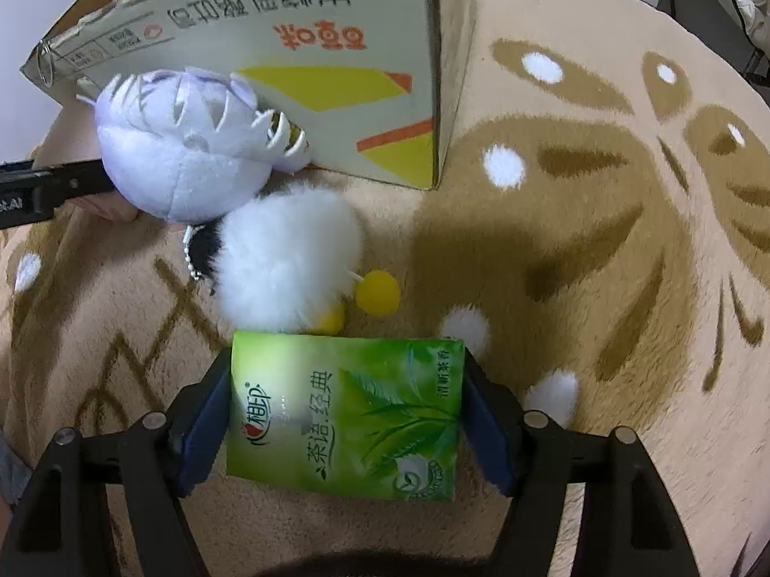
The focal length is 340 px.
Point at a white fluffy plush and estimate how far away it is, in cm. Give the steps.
Location: (286, 257)
Edges: (217, 251), (360, 264)
Size in the image = √((360 - 217)² + (264 - 251)²) = 144 px
Actual size ≈ 4.7 cm
Distance = focal length · actual size / size in the image = 340 · 4.7 / 144 = 11.1 cm
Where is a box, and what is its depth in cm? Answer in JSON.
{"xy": [292, 66], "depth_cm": 8.7}
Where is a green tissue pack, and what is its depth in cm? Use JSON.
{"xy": [346, 416], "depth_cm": 8.8}
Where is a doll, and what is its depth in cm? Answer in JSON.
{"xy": [188, 148], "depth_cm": 7.9}
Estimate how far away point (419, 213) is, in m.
0.137
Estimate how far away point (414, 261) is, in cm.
13.1
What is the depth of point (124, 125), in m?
0.073
